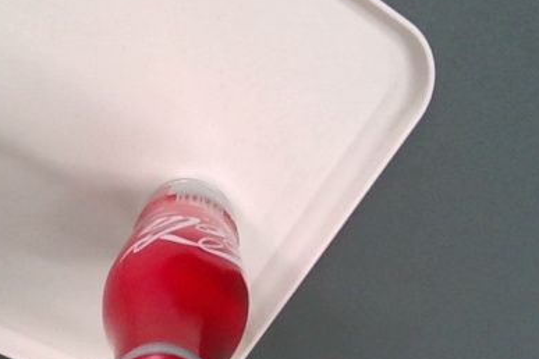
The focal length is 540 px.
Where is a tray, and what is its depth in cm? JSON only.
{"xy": [70, 67], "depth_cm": 23.2}
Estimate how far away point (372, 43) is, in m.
0.239
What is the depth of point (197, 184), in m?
0.253
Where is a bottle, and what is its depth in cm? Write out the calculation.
Pixel: (176, 295)
Edges: (106, 332), (236, 342)
Apparent size = sqrt((236 - 106)^2 + (342 - 332)^2) = 130 px
True size: about 4.1 cm
Distance from the camera = focal length * true size / apparent size = 540 * 4.1 / 130 = 17.0 cm
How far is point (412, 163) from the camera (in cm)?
26.3
